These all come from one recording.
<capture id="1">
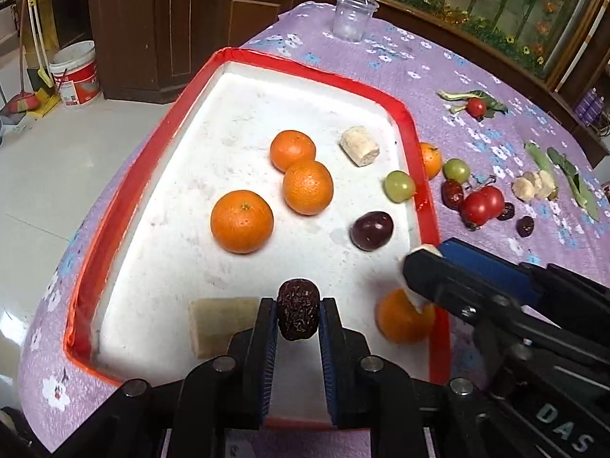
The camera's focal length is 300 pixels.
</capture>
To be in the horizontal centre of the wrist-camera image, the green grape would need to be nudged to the left.
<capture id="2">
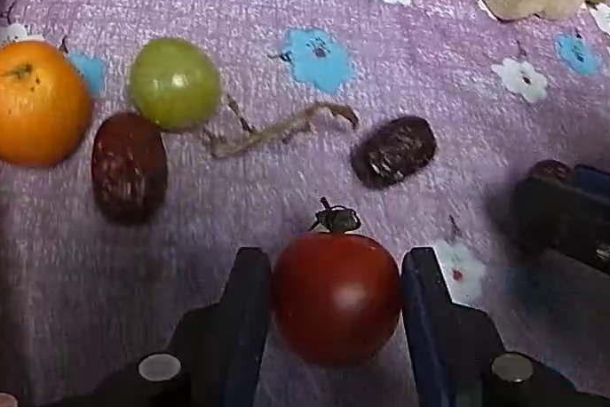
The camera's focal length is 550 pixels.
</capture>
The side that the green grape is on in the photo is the left.
